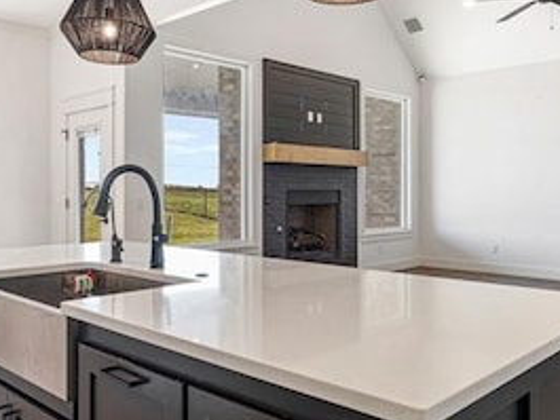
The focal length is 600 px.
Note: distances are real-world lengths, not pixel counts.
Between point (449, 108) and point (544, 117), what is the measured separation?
139 cm

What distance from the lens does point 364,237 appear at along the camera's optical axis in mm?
7911

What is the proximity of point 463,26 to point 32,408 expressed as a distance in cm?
705

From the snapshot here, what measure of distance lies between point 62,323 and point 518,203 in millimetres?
7226

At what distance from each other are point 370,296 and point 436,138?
734 cm

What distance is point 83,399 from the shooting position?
1552 millimetres

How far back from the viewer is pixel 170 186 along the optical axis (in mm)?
5703

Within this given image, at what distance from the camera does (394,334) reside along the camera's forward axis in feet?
4.16

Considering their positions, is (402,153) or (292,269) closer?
(292,269)

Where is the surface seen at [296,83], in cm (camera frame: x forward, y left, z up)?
(681, -21, 145)

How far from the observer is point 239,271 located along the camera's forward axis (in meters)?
2.22

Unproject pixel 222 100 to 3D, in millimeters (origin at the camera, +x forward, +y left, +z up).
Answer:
(6196, 568, 1135)

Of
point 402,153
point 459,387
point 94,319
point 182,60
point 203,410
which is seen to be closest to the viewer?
point 459,387

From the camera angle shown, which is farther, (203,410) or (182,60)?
(182,60)

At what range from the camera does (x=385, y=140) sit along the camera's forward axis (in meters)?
8.51

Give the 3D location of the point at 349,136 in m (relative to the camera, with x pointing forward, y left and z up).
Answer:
(7.57, -0.90, 0.94)

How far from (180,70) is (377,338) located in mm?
4982

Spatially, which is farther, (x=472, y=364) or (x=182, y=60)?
(x=182, y=60)

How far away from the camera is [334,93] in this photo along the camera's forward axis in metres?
7.30

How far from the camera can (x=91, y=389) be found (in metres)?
1.52

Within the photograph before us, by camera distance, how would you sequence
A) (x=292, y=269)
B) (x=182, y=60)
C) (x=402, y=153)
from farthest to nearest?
1. (x=402, y=153)
2. (x=182, y=60)
3. (x=292, y=269)

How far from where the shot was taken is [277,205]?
654 cm

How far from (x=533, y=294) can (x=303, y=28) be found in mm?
5703
